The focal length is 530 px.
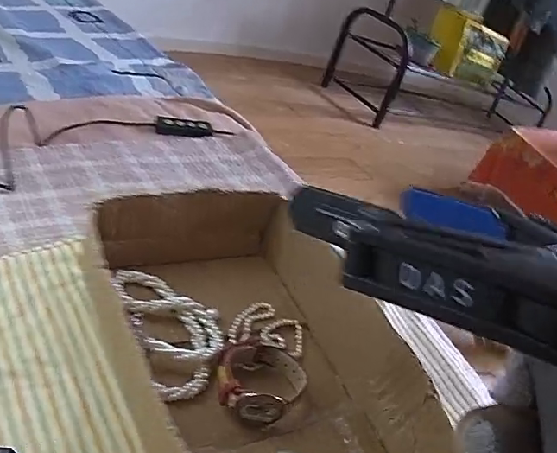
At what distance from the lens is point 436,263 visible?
0.139 meters

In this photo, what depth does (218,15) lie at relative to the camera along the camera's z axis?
1.857m

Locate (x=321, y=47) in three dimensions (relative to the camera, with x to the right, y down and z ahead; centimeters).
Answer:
(21.5, -76.8, 220.8)

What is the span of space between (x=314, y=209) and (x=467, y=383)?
319mm

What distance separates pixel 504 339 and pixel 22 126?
1.683ft

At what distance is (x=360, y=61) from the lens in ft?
7.561

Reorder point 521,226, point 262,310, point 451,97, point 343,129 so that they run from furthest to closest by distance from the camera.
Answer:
point 451,97
point 343,129
point 262,310
point 521,226

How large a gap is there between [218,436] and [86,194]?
0.254 meters

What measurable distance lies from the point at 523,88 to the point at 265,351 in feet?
7.996

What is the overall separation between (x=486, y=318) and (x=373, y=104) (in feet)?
6.690

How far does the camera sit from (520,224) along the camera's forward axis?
0.213 metres

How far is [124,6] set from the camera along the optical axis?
162.5cm

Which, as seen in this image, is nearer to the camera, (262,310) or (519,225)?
(519,225)

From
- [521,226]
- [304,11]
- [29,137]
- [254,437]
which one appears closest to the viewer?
[521,226]

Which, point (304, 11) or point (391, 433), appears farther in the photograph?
point (304, 11)

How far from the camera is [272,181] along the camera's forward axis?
576 millimetres

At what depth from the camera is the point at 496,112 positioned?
3.075 meters

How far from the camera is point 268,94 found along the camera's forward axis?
1.768 metres

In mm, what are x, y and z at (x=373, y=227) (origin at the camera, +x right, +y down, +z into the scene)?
(27, 0, 151)

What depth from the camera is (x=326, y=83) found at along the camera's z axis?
2.051m

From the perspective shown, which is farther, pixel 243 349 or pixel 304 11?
pixel 304 11

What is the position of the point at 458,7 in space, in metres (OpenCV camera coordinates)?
(0.763, -0.887, 1.939)

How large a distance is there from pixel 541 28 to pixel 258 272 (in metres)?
2.116
